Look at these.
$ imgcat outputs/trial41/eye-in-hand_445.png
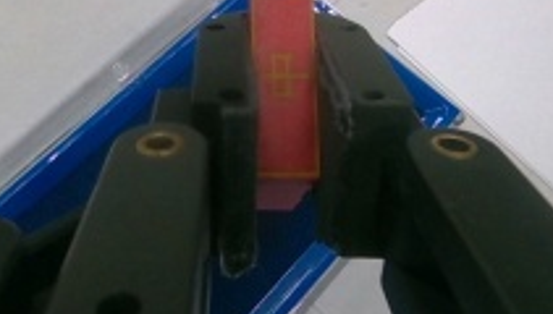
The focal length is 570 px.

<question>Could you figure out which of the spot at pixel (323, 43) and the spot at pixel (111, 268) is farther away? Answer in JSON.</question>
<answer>{"estimate": "spot at pixel (323, 43)"}</answer>
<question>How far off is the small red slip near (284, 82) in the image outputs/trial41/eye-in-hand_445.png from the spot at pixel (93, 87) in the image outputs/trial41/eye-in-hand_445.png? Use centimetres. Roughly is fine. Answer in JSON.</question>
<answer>{"estimate_cm": 11}</answer>
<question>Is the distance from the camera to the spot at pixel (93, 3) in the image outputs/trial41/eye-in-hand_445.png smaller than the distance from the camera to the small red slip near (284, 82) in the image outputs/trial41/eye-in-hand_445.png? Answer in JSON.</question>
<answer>{"estimate": false}</answer>
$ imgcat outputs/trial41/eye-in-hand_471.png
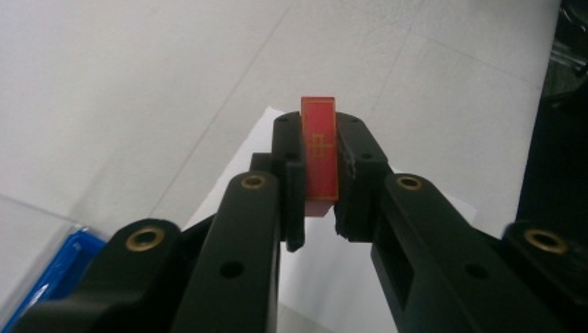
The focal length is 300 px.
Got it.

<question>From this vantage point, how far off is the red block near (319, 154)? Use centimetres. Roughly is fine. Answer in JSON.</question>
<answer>{"estimate_cm": 10}</answer>
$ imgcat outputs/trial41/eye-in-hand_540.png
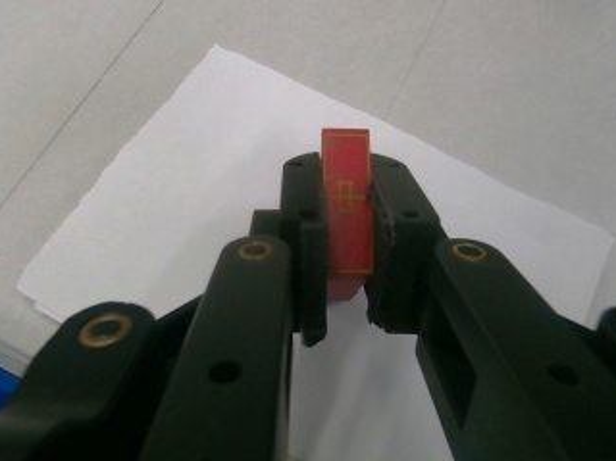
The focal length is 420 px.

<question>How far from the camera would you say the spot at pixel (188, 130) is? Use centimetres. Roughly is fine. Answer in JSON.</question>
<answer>{"estimate_cm": 14}</answer>
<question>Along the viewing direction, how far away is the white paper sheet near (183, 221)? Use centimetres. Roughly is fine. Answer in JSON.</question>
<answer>{"estimate_cm": 13}</answer>
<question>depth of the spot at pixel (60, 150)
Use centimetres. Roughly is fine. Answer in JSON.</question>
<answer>{"estimate_cm": 13}</answer>
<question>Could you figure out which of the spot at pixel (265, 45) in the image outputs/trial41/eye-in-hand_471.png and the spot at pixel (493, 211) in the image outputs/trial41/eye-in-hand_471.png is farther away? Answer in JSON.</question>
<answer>{"estimate": "spot at pixel (265, 45) in the image outputs/trial41/eye-in-hand_471.png"}</answer>
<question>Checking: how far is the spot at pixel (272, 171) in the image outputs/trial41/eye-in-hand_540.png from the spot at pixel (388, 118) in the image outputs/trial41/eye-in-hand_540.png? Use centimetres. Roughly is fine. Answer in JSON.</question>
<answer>{"estimate_cm": 4}</answer>
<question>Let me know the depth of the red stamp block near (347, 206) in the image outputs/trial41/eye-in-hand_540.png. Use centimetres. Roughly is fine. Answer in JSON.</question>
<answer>{"estimate_cm": 10}</answer>
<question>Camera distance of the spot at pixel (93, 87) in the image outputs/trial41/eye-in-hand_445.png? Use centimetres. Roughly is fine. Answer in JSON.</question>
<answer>{"estimate_cm": 19}</answer>
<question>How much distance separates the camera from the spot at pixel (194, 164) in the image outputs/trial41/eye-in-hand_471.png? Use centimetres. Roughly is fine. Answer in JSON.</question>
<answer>{"estimate_cm": 19}</answer>
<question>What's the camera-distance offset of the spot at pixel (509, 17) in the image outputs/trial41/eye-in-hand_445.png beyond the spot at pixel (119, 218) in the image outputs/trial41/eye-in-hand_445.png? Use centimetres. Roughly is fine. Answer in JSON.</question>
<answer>{"estimate_cm": 15}</answer>
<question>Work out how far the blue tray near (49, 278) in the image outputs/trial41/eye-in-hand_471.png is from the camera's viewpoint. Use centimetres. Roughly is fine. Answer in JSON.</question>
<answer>{"estimate_cm": 14}</answer>
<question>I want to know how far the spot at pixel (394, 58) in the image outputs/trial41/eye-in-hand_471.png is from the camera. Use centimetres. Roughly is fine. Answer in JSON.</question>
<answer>{"estimate_cm": 22}</answer>
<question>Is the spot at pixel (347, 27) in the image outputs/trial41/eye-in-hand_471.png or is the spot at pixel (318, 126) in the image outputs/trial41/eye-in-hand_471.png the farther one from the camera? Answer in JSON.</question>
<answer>{"estimate": "spot at pixel (347, 27) in the image outputs/trial41/eye-in-hand_471.png"}</answer>
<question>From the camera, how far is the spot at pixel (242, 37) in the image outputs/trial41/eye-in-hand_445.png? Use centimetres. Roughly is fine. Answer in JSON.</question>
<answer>{"estimate_cm": 11}</answer>
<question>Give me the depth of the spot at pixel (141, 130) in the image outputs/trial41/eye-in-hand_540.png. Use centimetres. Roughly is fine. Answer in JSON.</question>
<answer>{"estimate_cm": 14}</answer>
